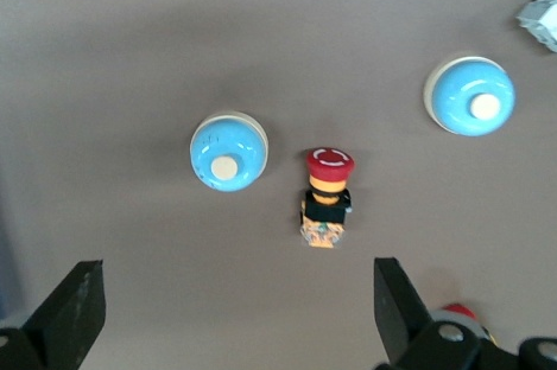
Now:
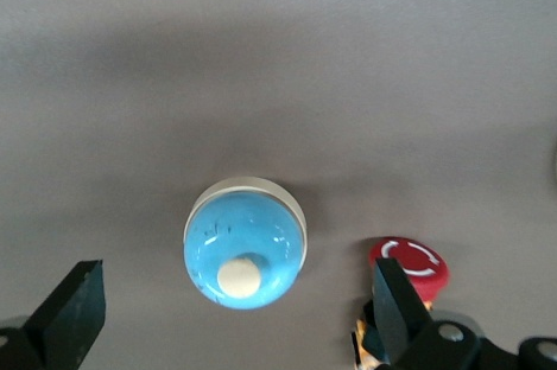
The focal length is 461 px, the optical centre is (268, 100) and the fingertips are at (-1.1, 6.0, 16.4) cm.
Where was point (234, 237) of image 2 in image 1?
[221, 144]
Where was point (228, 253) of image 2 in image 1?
[217, 153]
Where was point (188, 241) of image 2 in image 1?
[193, 148]
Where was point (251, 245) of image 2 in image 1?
[231, 149]
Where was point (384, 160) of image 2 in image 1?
[316, 98]
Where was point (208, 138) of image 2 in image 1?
[204, 86]
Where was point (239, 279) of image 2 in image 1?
[223, 167]
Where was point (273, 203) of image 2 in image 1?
[245, 125]
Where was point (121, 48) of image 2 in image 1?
[146, 30]
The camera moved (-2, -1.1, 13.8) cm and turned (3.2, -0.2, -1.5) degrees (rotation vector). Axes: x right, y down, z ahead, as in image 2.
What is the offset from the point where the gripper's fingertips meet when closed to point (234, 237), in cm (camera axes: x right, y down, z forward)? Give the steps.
Match in image 1: (221, 144)
Lens distortion: small
Without the rotation = (221, 144) rotated by (-3.2, 0.2, 1.5) degrees = (221, 169)
Parallax in y = 169 − 237 = -68 px
Pixels from centre = 169 − 100 = 69 px
Depth = (focal length × move down − pixels from centre × move ahead) / parallax = (461 × (-1.1) − 69 × 13.8) / (-68) = (-507.1 − 952.2) / (-68) = -1459.3 / (-68) = 21.5 cm
Right of the camera = (x − centre x) × depth / focal length = (234 − 268) × 21.5 / 461 = -1.6 cm
Down from the camera = (y − centre y) × depth / focal length = (237 − 100) × 21.5 / 461 = 6.4 cm
Offset = (right, down, depth) − fingertips = (-1.6, 6.4, 21.5) − (-1.1, 6.0, 16.4) = (-0.5, 0.4, 5.1) cm
Between the fingers? no
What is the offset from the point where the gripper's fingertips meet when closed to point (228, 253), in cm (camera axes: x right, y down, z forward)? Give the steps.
Match in image 1: (217, 153)
Lens distortion: small
Without the rotation = (217, 153) rotated by (-3.2, 0.2, 1.5) degrees = (217, 178)
Parallax in y = 178 − 253 = -75 px
Pixels from centre = 178 − 100 = 78 px
Depth = (focal length × move down − pixels from centre × move ahead) / parallax = (461 × (-1.1) − 78 × 13.8) / (-75) = (-507.1 − 1076.4) / (-75) = -1583.5 / (-75) = 21.1 cm
Right of the camera = (x − centre x) × depth / focal length = (228 − 268) × 21.1 / 461 = -1.8 cm
Down from the camera = (y − centre y) × depth / focal length = (253 − 100) × 21.1 / 461 = 7.0 cm
Offset = (right, down, depth) − fingertips = (-1.8, 7.0, 21.1) − (-1.1, 6.0, 16.4) = (-0.7, 1.0, 4.7) cm
Between the fingers? no
